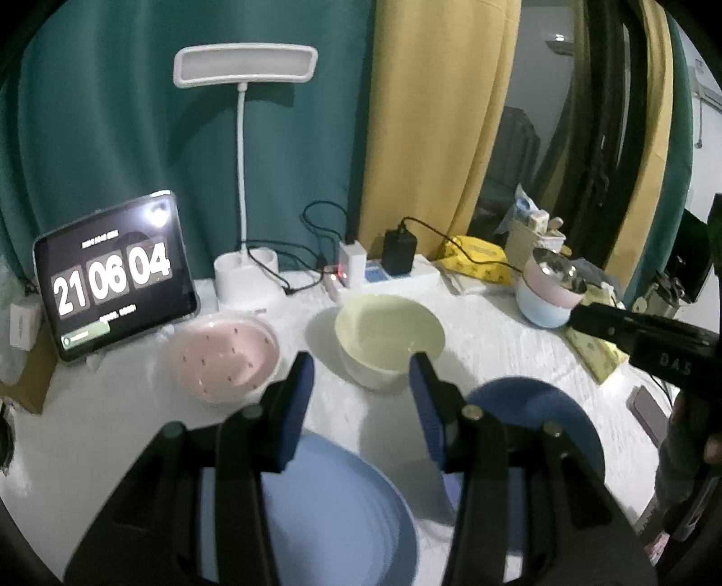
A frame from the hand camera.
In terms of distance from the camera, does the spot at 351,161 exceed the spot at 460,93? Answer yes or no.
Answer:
yes
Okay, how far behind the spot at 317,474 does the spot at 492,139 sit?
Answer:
The spot at 492,139 sits 17.1 centimeters further back.
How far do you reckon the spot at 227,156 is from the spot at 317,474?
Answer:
Around 36.7 centimeters.
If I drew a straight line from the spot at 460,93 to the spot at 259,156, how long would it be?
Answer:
I'd say 29.0 centimeters.
